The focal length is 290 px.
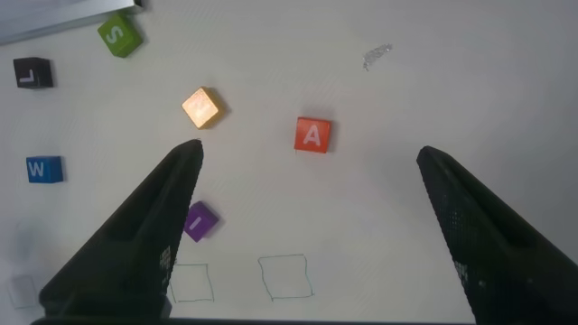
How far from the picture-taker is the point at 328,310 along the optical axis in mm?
303

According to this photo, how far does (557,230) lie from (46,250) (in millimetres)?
545

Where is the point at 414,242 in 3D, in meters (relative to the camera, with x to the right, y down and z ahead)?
(0.122, 0.073, 0.279)

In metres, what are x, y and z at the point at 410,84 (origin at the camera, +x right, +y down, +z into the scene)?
(0.111, -0.073, 0.261)

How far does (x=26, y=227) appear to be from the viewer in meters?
0.355

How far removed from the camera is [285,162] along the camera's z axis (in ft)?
0.950

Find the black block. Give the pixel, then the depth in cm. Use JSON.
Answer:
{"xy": [32, 73], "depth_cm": 30.6}

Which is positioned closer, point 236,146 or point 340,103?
point 340,103

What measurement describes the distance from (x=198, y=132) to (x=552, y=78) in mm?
320

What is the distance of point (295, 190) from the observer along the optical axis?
11.49 inches

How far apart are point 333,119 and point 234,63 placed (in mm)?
111

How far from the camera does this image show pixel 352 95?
0.271 meters

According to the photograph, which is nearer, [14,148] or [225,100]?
[225,100]

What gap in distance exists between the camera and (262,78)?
0.282 metres

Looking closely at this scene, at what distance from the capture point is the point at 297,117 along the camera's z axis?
0.281 m

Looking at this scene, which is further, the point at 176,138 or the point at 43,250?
the point at 43,250

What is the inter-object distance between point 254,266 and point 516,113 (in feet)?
0.932

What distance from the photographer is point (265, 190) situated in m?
0.297
